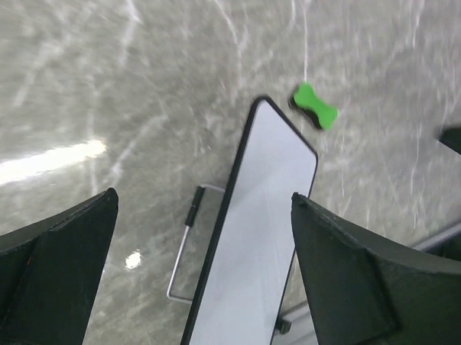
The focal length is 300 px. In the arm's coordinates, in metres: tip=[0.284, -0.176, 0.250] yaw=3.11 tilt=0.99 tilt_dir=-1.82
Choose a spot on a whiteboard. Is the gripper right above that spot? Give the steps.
Whiteboard: at (237, 301)
Where the gripper would land: (152, 191)
Error right in the image ~ 0.073 m
Error up in the image ~ -0.105 m
Image right, in the arm's axes = (cos(yaw), sin(yaw)) = (cos(3.11), sin(3.11)) = (-1.000, 0.032)
Image up, in the arm's axes = (-sin(yaw), cos(yaw)) = (-0.032, -1.000)
Move = error right * image right + error up * image up = 0.073 * (-1.000, 0.032) + (-0.105) * (-0.032, -1.000) = (-0.070, 0.107) m
Goal = tip + move = (0.284, -0.176) + (-0.070, 0.107) = (0.214, -0.069) m
Distance to move = sqrt((-0.070)**2 + 0.107**2) = 0.128 m
Lined up (within 0.02 m)? 0.128 >= 0.02, so no
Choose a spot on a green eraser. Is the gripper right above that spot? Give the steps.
Green eraser: at (305, 98)
Where the gripper would land: (152, 191)
Error right in the image ~ 0.206 m
Error up in the image ~ 0.133 m
Image right, in the arm's axes = (cos(yaw), sin(yaw)) = (cos(3.11), sin(3.11)) = (-1.000, 0.032)
Image up, in the arm's axes = (-sin(yaw), cos(yaw)) = (-0.032, -1.000)
Move = error right * image right + error up * image up = 0.206 * (-1.000, 0.032) + 0.133 * (-0.032, -1.000) = (-0.210, -0.126) m
Goal = tip + move = (0.284, -0.176) + (-0.210, -0.126) = (0.074, -0.302) m
Distance to move = sqrt((-0.210)**2 + (-0.126)**2) = 0.245 m
Lined up (within 0.02 m)? 0.245 >= 0.02, so no
